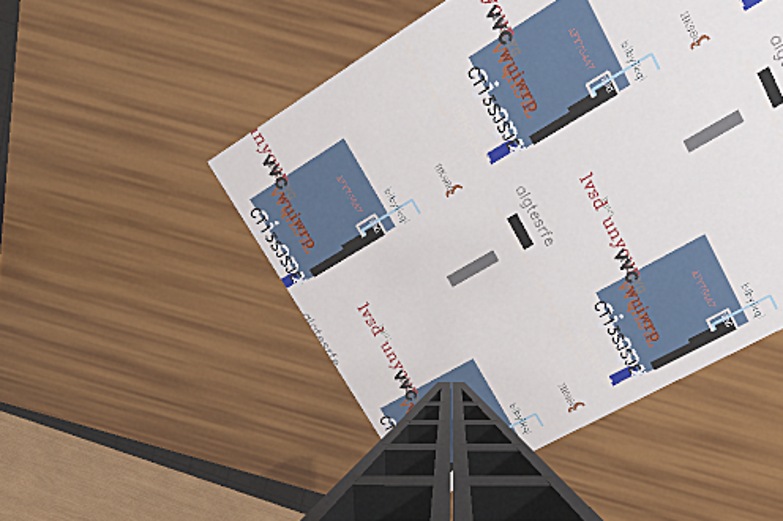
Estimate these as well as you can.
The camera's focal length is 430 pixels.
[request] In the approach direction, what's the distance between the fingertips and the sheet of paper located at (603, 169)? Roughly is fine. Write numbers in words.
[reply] Forty-seven millimetres.
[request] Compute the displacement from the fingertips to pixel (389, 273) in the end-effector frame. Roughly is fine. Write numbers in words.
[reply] Left by thirty-one millimetres, up by forty-five millimetres, forward by fifty-three millimetres.
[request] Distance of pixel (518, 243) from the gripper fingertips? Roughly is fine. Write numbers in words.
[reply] Eighty-four millimetres.
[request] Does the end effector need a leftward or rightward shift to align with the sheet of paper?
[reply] Right.
